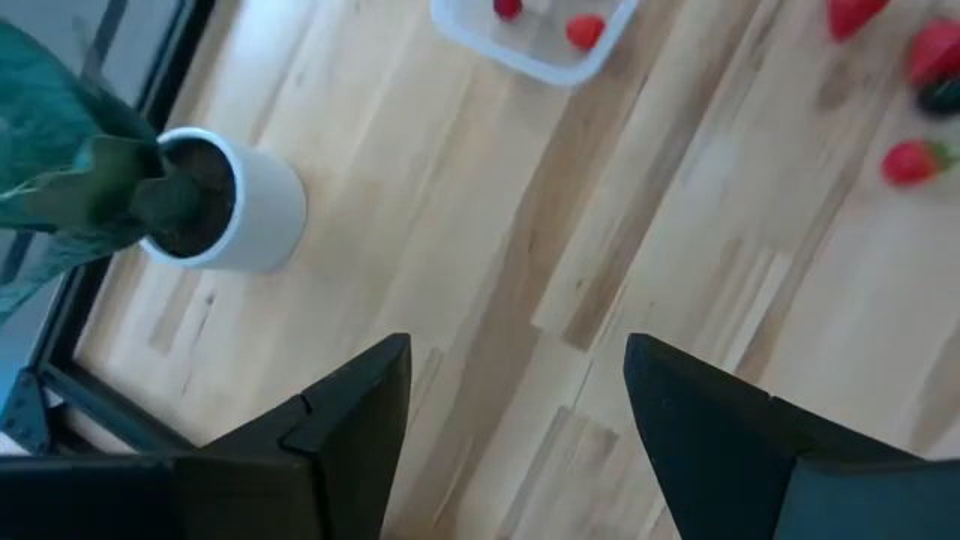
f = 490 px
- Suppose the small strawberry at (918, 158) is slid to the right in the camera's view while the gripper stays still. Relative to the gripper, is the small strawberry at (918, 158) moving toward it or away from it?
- away from it
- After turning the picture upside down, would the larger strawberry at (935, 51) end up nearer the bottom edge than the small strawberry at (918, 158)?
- yes
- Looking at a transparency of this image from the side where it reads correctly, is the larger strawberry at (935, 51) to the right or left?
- right
